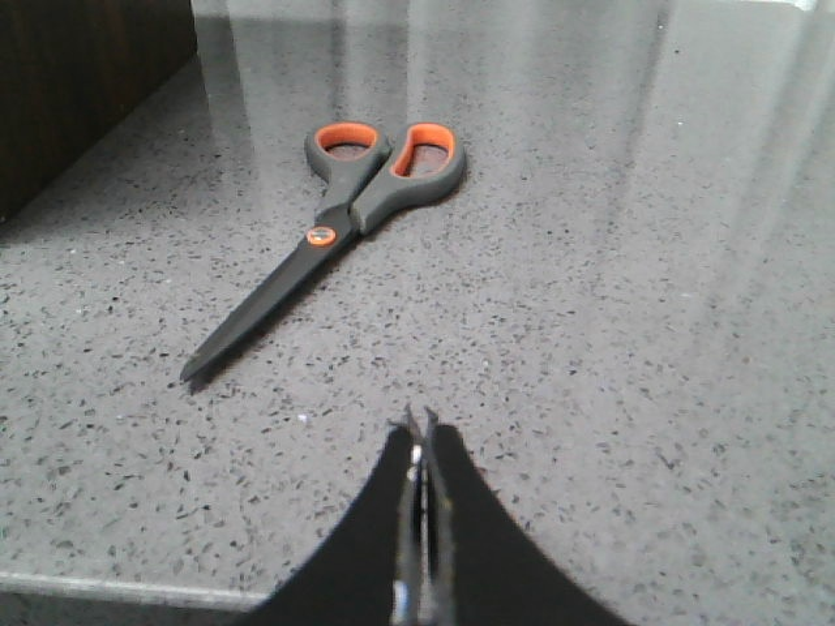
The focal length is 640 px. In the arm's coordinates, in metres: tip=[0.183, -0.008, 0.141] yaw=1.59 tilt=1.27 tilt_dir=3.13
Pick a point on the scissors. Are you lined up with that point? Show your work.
Scissors: pixel (341, 228)
Spot straight below the gripper: (413, 598)
Error right in the picture ~ -0.028 m
Error up in the picture ~ 0.140 m
Picture right, in the arm's axes = (cos(yaw), sin(yaw)) = (cos(1.59), sin(1.59)) = (-0.019, 1.000)
Picture up, in the arm's axes = (-sin(yaw), cos(yaw)) = (-1.000, -0.019)
Move = error right * picture right + error up * picture up = -0.028 * (-0.019, 1.000) + 0.140 * (-1.000, -0.019) = (-0.139, -0.031) m
New position = tip + move = (0.183, -0.008) + (-0.139, -0.031) = (0.044, -0.039) m
Length of the move = sqrt((-0.139)**2 + (-0.031)**2) = 0.142 m
Lined up (within 0.02 m)? 0.142 >= 0.02, so no
